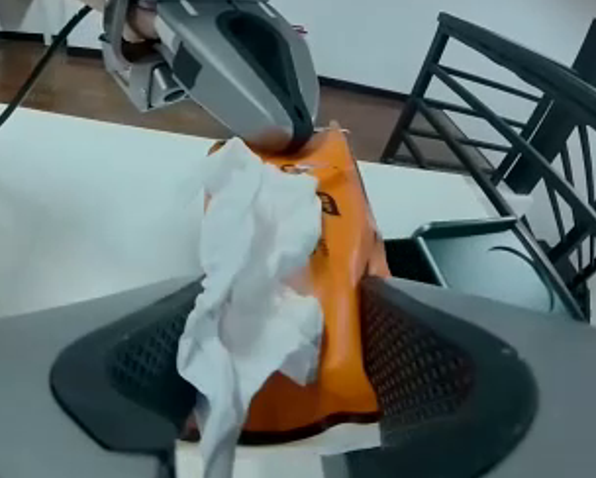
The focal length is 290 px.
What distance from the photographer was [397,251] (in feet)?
0.960

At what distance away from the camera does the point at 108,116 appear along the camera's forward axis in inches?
67.11

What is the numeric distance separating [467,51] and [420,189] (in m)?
2.705

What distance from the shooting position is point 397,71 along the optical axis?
95.21 inches

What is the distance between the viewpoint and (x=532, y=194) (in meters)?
1.832

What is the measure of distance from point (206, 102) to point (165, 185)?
9.94 inches

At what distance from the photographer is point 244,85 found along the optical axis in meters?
0.113

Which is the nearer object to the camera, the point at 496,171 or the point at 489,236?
the point at 489,236

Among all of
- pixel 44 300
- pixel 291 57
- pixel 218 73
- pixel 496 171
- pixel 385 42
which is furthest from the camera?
pixel 385 42

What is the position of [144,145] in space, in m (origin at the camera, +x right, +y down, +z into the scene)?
(-0.219, -0.120, 0.373)

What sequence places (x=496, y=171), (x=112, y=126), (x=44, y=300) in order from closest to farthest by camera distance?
1. (x=44, y=300)
2. (x=112, y=126)
3. (x=496, y=171)

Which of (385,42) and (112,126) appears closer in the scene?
(112,126)

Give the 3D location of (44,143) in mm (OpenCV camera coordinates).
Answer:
(-360, -107, 325)

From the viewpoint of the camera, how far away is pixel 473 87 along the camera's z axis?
231.3 cm

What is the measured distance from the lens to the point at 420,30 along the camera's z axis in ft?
6.900

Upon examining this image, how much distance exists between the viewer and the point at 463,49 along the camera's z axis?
214.9 cm

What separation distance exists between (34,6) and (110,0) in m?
3.543

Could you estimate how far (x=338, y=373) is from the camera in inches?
4.55

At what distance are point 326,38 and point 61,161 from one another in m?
2.528

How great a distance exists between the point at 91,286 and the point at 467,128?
310.3 cm

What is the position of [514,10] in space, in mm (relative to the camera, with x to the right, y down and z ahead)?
(2180, -1987, 1910)

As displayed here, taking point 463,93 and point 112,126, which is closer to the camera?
point 112,126

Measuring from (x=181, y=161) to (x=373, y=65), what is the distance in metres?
2.630
